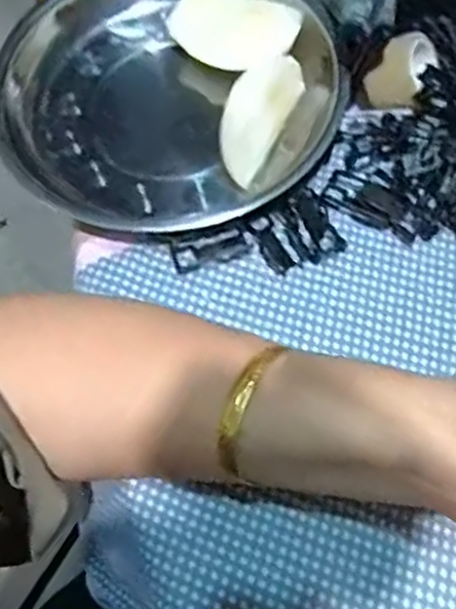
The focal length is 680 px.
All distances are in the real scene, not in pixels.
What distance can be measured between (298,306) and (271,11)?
0.163 m

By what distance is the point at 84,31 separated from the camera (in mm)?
402

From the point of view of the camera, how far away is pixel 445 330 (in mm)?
325

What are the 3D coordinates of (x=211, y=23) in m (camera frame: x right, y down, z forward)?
(-0.009, -0.151, 0.380)

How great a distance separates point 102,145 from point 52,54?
61 mm

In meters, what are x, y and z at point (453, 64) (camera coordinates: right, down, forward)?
(0.123, -0.130, 0.374)

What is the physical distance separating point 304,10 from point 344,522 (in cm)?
27.3

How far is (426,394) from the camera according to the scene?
0.211 meters

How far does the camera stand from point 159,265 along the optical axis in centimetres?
34.9

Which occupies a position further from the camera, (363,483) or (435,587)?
(435,587)

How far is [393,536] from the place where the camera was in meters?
0.278

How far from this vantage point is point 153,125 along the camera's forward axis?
15.33 inches

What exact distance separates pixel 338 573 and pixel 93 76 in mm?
306

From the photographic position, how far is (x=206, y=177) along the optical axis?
0.370m

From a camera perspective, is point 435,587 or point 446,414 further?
point 435,587

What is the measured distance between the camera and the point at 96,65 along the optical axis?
411 millimetres

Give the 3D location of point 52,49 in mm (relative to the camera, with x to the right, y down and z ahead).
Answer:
(-97, -141, 396)

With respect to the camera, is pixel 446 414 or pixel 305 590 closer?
pixel 446 414

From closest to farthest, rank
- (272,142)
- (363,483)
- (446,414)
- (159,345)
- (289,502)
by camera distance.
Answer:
(446,414), (363,483), (159,345), (289,502), (272,142)

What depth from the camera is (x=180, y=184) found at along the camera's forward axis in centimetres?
36.8

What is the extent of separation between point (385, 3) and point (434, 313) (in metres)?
0.150

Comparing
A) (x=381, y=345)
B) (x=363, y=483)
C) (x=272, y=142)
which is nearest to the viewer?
(x=363, y=483)

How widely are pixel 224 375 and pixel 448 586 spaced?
131 mm
